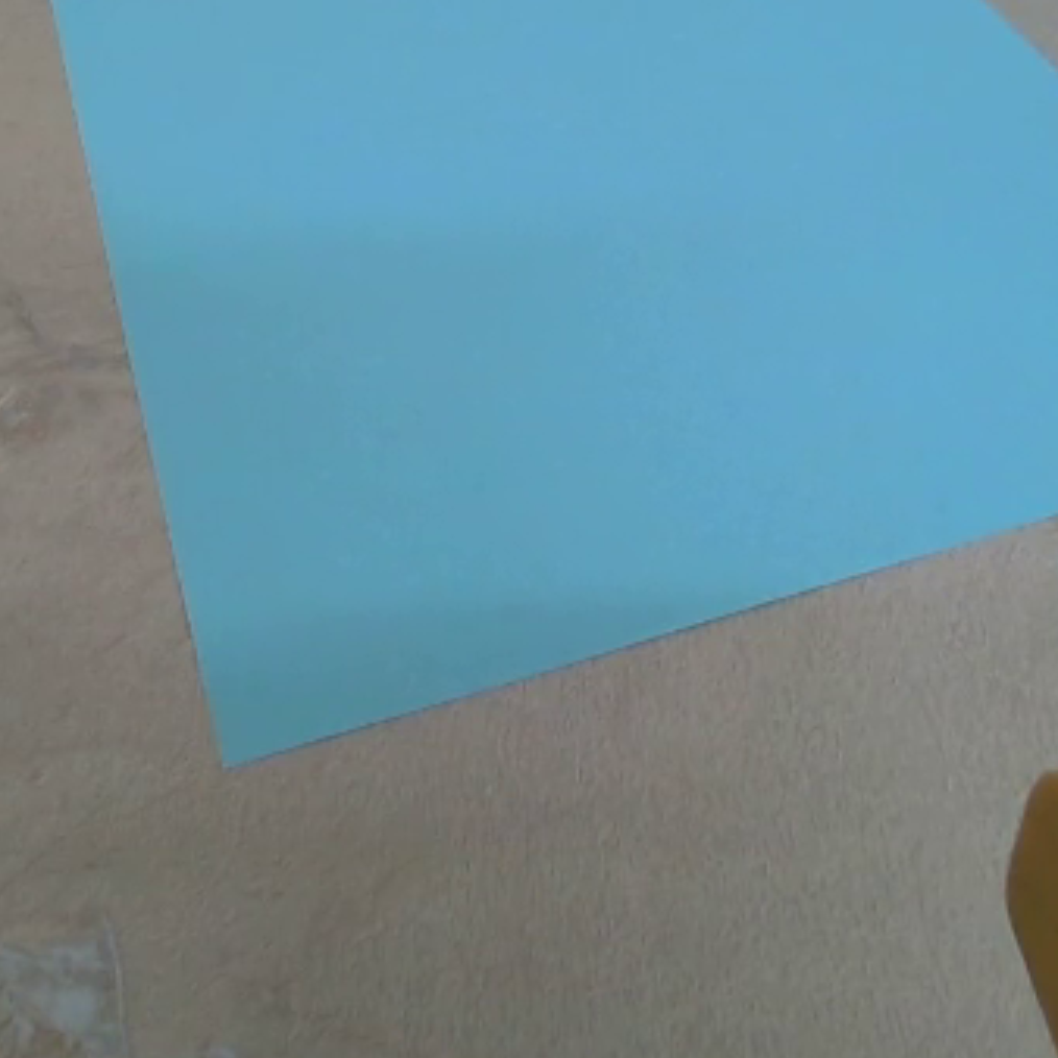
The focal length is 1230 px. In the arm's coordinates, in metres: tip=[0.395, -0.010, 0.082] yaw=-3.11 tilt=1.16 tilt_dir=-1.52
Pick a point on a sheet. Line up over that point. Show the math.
Sheet: at (665, 242)
Spot straight below the gripper: (413, 1039)
Offset right in the picture ≈ 0.048 m
Offset up in the picture ≈ 0.131 m
Picture right, in the arm's axes = (cos(yaw), sin(yaw)) = (cos(-3.11), sin(-3.11)) = (-1.000, -0.032)
Picture up, in the arm's axes = (-sin(yaw), cos(yaw)) = (0.032, -1.000)
Move = offset right × picture right + offset up × picture up = 0.048 × (-1.000, -0.032) + 0.131 × (0.032, -1.000) = (-0.044, -0.133) m
Target = tip + move = (0.395, -0.010) + (-0.044, -0.133) = (0.351, -0.143) m
Length of the move = √((-0.044)² + (-0.133)²) = 0.140 m
Lined up already (within 0.02 m)? 0.140 ≥ 0.02, so no
